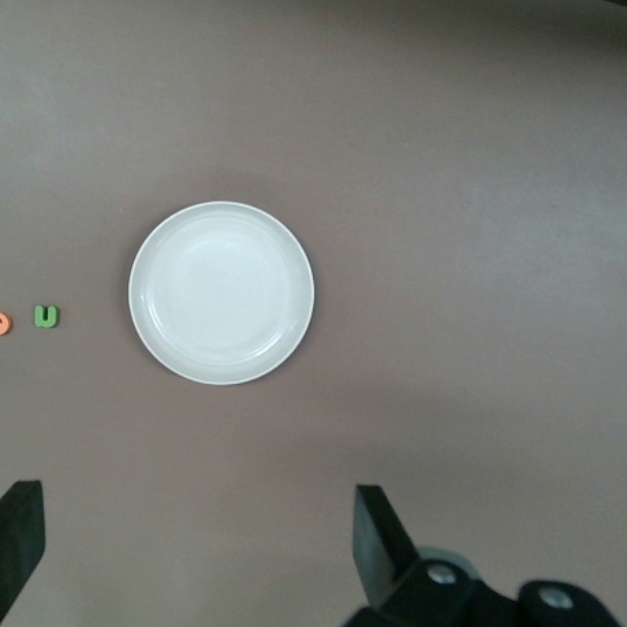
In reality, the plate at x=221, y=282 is twenty centimetres wide.
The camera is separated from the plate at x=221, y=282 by fifty-eight centimetres.
